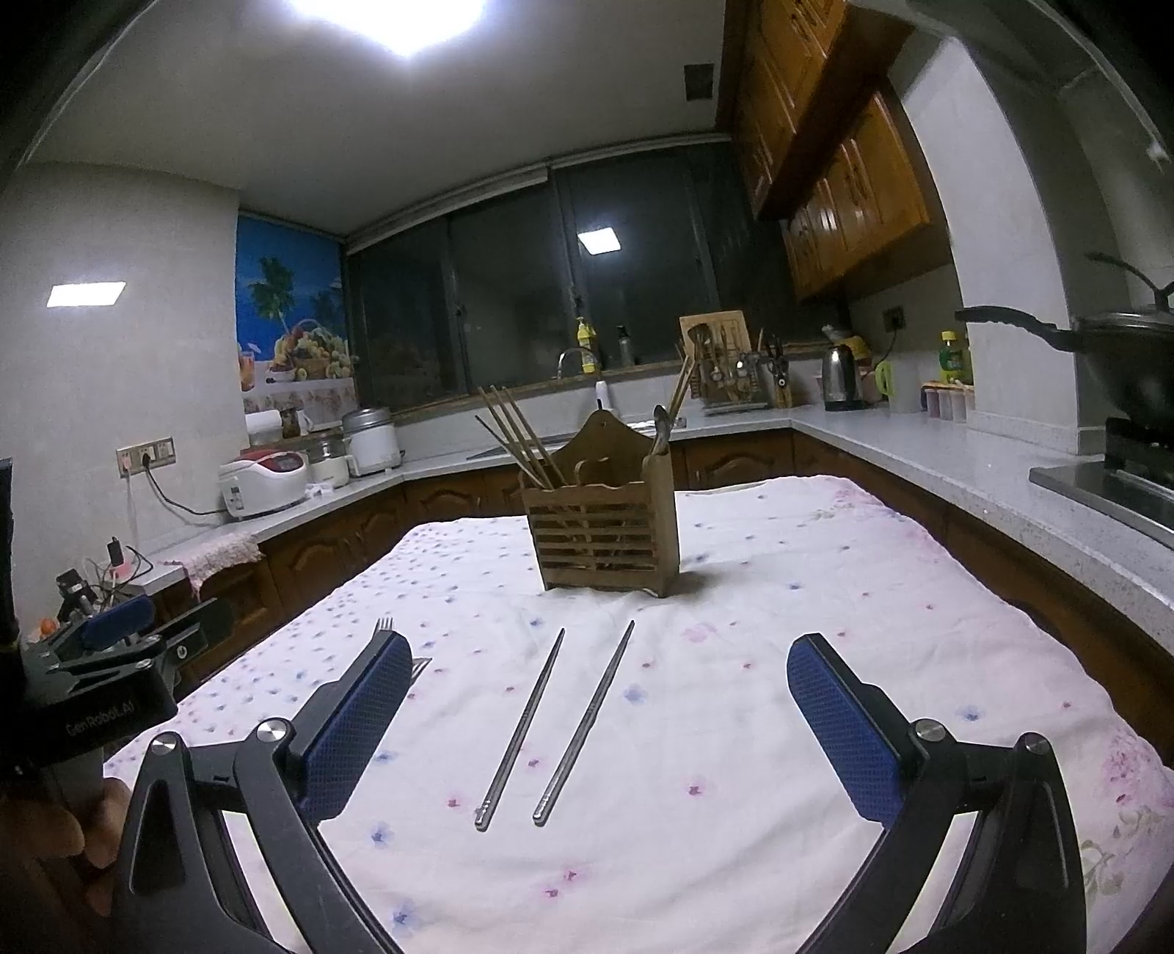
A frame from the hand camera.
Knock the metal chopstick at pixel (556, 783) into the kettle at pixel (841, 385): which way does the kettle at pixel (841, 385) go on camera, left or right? right
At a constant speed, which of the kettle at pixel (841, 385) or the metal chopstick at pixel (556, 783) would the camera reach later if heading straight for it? the kettle
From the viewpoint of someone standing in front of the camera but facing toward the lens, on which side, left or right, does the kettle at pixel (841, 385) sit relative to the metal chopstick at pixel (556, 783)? left
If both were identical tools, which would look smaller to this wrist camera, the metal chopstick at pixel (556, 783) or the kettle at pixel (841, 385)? the kettle
